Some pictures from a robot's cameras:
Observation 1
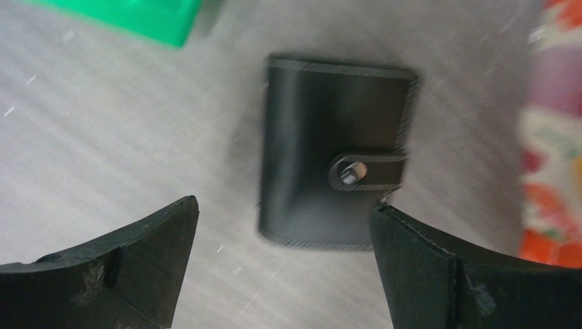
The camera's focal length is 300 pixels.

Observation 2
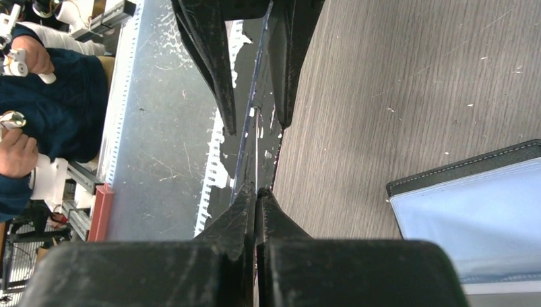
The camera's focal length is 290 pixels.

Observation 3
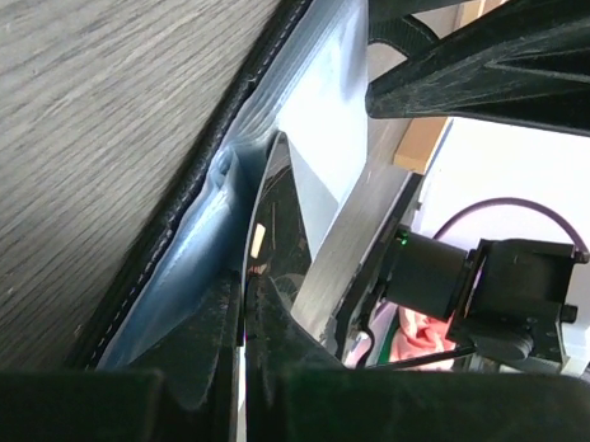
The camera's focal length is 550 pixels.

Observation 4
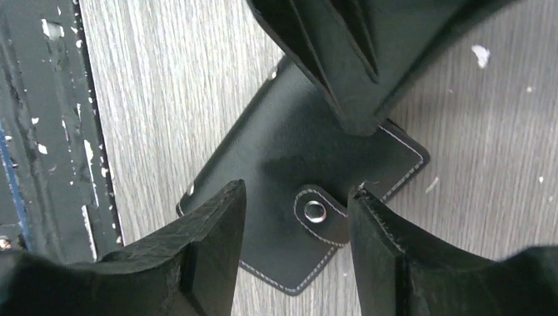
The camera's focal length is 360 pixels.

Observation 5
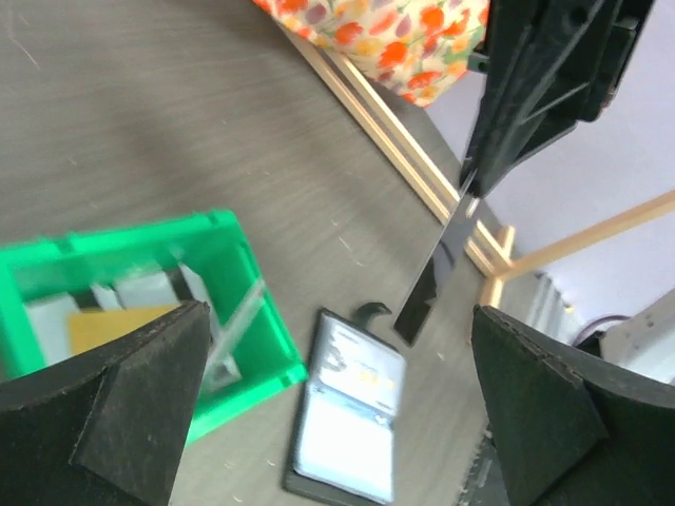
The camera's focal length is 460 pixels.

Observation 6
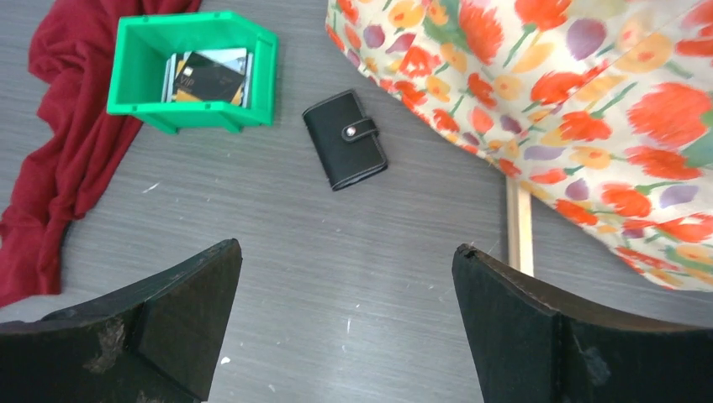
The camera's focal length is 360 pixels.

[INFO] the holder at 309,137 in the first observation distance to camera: 15.1 cm
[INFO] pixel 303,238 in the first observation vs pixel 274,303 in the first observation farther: Pixel 274,303 in the first observation
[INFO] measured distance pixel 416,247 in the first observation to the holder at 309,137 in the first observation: 7.7 cm
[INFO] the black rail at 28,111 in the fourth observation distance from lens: 20.6 cm
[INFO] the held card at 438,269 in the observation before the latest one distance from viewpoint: 20.2 cm
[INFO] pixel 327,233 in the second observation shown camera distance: 28.3 cm
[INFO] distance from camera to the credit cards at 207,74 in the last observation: 46.7 cm
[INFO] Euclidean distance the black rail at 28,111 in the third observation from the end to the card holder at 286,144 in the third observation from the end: 14.9 cm
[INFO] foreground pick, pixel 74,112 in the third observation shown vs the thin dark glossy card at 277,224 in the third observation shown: Pixel 74,112 in the third observation shown
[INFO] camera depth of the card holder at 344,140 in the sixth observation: 43.6 cm
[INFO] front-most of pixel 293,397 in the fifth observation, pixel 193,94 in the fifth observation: Pixel 293,397 in the fifth observation
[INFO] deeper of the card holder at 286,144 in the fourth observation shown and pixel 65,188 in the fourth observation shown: Pixel 65,188 in the fourth observation shown
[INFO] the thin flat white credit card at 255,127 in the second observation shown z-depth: 36.3 cm
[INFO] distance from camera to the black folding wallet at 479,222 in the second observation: 19.5 cm
